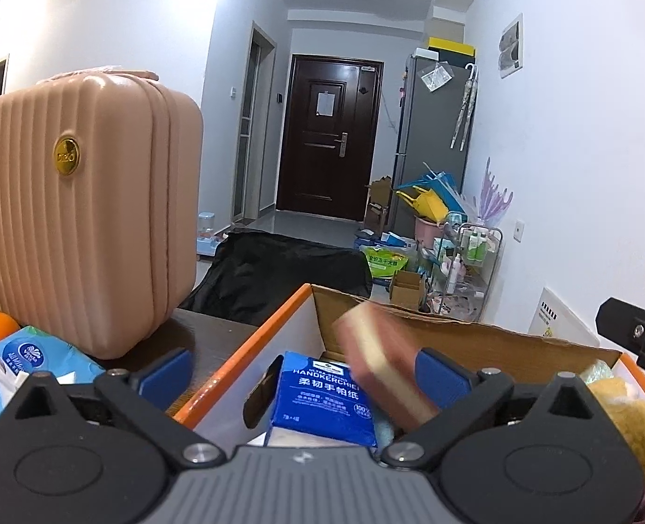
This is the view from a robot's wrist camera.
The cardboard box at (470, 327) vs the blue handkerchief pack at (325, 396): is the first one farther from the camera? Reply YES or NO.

YES.

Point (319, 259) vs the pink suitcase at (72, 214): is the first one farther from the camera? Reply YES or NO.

YES.

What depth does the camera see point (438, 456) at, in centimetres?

5.9

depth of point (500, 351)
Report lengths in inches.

10.7

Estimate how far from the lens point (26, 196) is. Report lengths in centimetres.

19.6

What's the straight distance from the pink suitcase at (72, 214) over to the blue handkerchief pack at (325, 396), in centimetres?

20.5

